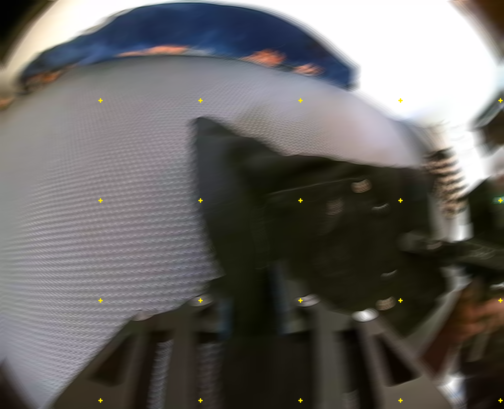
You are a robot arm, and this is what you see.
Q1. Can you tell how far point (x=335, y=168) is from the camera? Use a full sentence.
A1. By my estimate, point (x=335, y=168) is 16.0 cm from the camera.

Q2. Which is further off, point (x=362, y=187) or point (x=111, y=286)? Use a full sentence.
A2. Of the two, point (x=362, y=187) and point (x=111, y=286), the farther is point (x=362, y=187).

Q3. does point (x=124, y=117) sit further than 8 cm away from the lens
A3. Yes.

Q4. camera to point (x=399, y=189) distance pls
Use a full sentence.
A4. The z-distance from the camera to point (x=399, y=189) is 16.2 cm.

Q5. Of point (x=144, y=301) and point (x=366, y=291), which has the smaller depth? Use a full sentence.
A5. The nearer to the camera, of point (x=144, y=301) and point (x=366, y=291), is point (x=144, y=301).

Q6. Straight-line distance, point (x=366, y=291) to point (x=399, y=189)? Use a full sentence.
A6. The direct distance between point (x=366, y=291) and point (x=399, y=189) works out to 11.2 cm.

